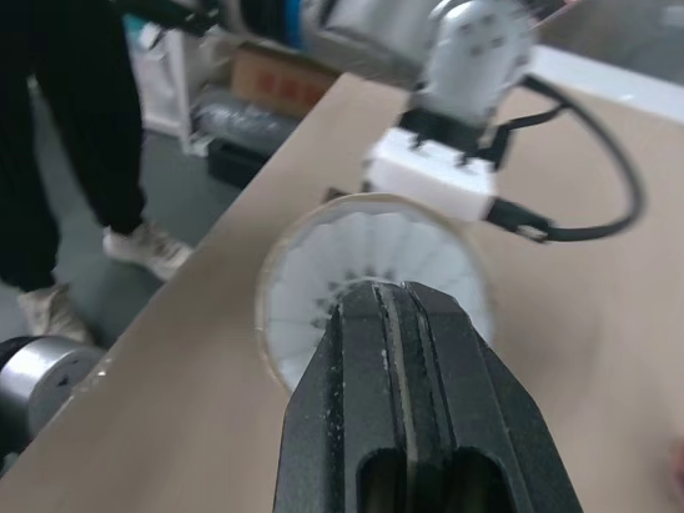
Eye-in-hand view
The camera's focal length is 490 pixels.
Measured from the camera, the spot at (670, 451) is 25.9 cm away.
Measured from the camera, the spot at (679, 503) is 24.0 cm away.
In this image, the spot at (420, 14) is behind the spot at (426, 406) by roughly 17.8 cm.
The spot at (357, 224) lies at roughly 14.1 cm from the camera.
The depth of the spot at (119, 216) is 110.2 cm.
The spot at (292, 169) sits 38.1 cm from the camera.
